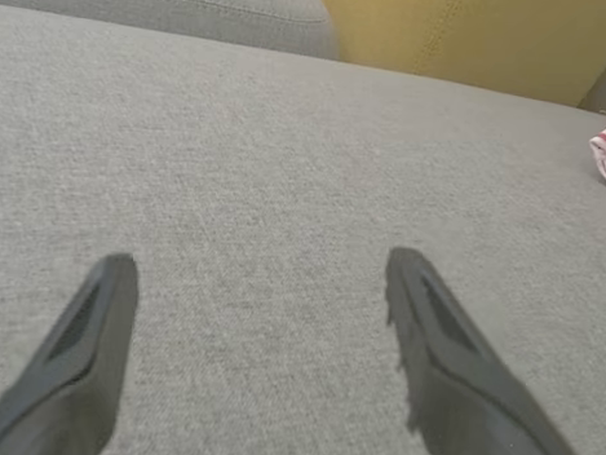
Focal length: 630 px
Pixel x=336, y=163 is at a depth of 10.6 in.
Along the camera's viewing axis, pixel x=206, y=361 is 6.3 in out.
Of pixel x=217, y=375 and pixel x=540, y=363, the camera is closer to pixel x=217, y=375.
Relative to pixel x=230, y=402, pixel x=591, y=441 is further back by 1.7 in.
